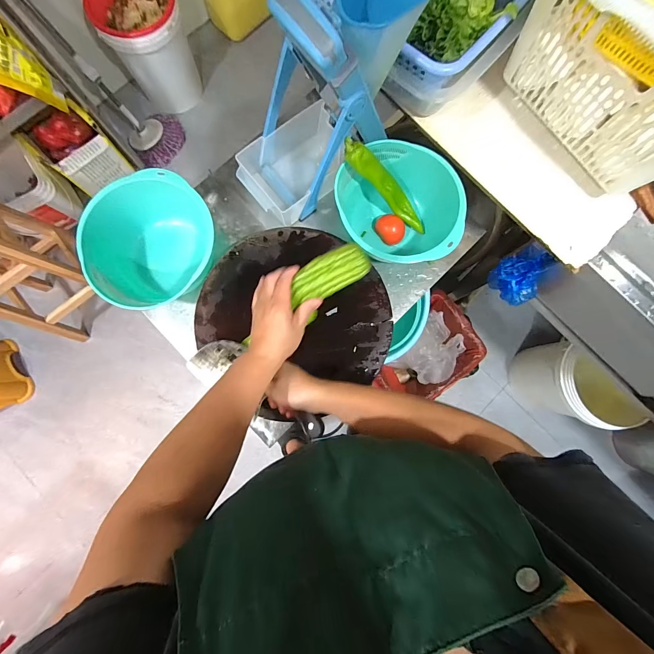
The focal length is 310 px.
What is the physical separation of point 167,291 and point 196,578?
0.510m

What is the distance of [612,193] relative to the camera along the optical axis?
0.558 metres

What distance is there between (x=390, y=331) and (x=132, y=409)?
3.772 feet

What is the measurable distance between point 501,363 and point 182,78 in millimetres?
1776

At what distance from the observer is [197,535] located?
253 millimetres

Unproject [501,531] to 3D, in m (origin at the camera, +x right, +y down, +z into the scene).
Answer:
(0.113, 0.133, 0.202)

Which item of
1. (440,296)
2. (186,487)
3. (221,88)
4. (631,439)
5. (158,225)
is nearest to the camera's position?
(186,487)

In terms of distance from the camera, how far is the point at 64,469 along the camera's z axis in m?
1.175

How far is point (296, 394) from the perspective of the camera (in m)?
0.437

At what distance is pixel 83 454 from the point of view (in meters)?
1.188

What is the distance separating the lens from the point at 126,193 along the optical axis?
52.3 cm

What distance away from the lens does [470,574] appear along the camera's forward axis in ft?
0.620

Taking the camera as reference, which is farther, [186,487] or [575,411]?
[575,411]

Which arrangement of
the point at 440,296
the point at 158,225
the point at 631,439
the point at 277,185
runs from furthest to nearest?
the point at 631,439, the point at 440,296, the point at 277,185, the point at 158,225

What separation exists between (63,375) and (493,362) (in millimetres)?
1749

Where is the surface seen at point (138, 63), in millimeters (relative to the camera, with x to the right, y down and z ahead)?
(-712, -994, 1176)

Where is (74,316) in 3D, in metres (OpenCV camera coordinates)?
(-1.003, -0.040, 1.240)

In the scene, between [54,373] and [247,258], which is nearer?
[247,258]

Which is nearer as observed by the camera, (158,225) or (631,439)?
(158,225)

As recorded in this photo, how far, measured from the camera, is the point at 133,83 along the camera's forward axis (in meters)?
1.327

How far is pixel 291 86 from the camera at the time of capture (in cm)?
66.5

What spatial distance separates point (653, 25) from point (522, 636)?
613 millimetres

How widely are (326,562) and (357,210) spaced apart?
22.11 inches
